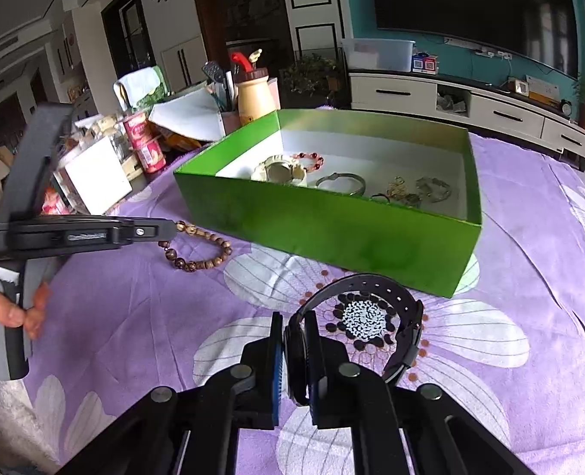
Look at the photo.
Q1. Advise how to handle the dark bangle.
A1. Grip its rim gently, without squeezing hard.

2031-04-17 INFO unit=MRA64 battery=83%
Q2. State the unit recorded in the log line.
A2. MRA64

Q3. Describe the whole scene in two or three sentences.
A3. A green box holding bracelets and other jewellery sits on a table covered with a purple cloth printed with large white flowers. A dark bangle is held upright at the black gripper's tips, while a beaded bracelet hangs from another gripper tool held by a hand on the left. Behind the table are assorted household items, white drawers and a large dark screen.

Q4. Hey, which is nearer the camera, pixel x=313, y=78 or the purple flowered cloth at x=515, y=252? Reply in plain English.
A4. The purple flowered cloth at x=515, y=252 is nearer.

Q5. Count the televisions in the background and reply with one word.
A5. One

